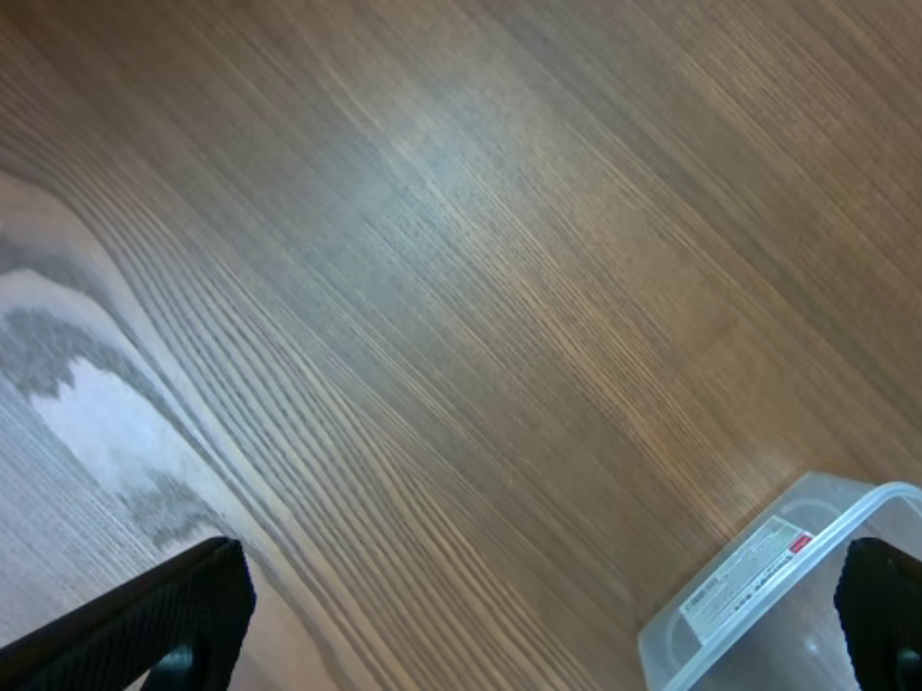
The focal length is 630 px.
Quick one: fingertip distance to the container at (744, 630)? around 24.8 cm
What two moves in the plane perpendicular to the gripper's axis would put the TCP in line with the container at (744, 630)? right 9.4 cm and down 18.3 cm
